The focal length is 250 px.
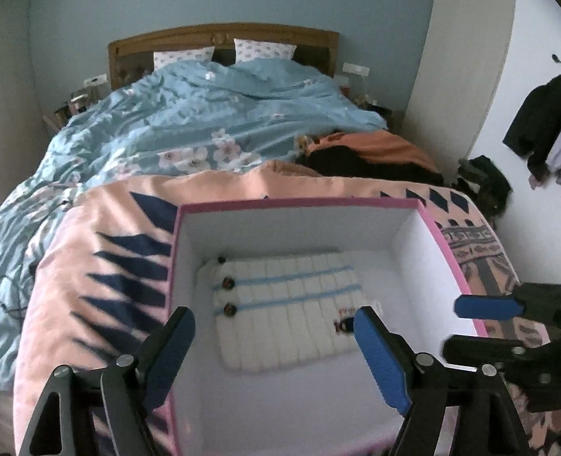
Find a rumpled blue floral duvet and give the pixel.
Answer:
(177, 121)

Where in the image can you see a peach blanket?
(85,251)

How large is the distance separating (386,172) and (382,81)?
5.389 ft

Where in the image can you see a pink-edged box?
(301, 203)

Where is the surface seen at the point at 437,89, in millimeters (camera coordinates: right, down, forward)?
(1248, -1119, 1439)

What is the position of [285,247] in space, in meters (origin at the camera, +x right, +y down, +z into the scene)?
(0.007, 0.024, 0.309)

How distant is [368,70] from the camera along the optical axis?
1591 millimetres

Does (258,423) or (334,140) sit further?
(334,140)

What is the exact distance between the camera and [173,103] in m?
1.033

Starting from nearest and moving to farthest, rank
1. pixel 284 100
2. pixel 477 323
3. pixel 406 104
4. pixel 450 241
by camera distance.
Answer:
pixel 477 323
pixel 450 241
pixel 284 100
pixel 406 104

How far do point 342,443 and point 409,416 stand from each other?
202mm

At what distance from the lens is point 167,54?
117.9 cm

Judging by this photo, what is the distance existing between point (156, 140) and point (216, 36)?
3.723ft

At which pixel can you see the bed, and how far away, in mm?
(217, 42), 1228 mm

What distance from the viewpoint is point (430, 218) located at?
0.255 meters

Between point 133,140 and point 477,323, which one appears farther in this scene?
point 133,140

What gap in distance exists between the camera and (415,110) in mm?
1757

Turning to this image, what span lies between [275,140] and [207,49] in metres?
1.115

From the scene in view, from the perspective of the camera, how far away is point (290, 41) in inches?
49.99

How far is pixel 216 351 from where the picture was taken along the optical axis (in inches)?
8.95

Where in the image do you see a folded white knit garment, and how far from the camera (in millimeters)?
(285, 306), 268 millimeters

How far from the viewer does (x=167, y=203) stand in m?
0.362
